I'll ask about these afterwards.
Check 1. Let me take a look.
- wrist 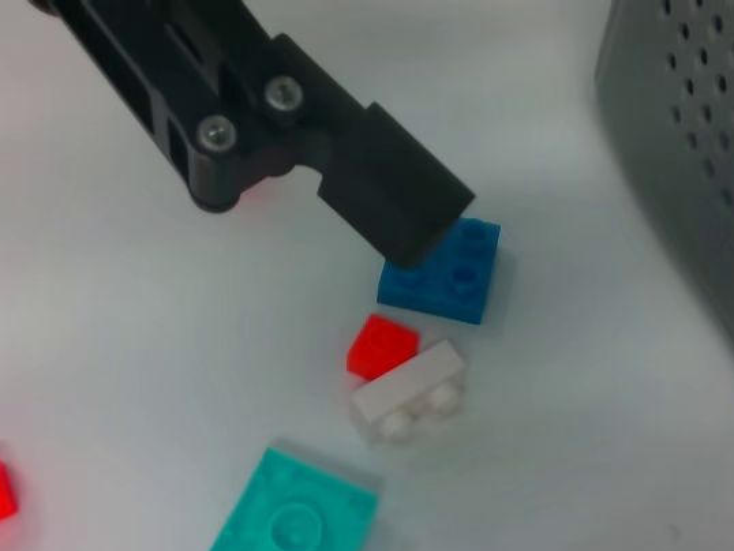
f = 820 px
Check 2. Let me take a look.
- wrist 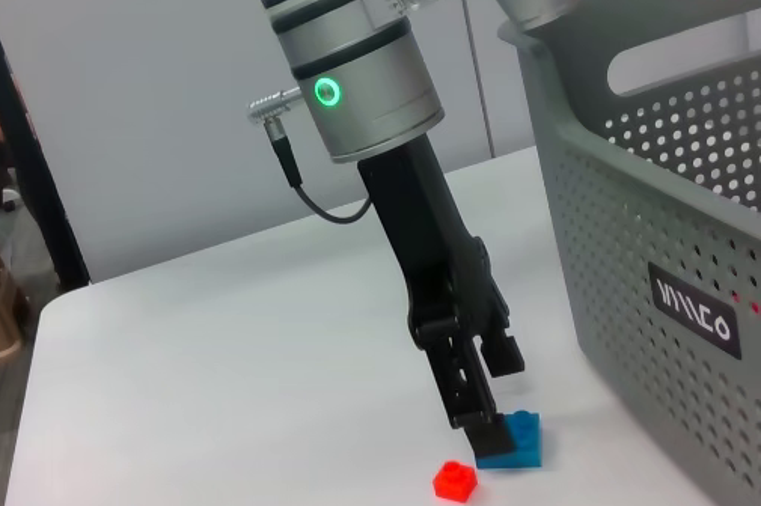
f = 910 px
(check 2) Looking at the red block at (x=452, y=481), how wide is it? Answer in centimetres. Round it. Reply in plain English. The width across the red block at (x=452, y=481) works out to 2 cm.
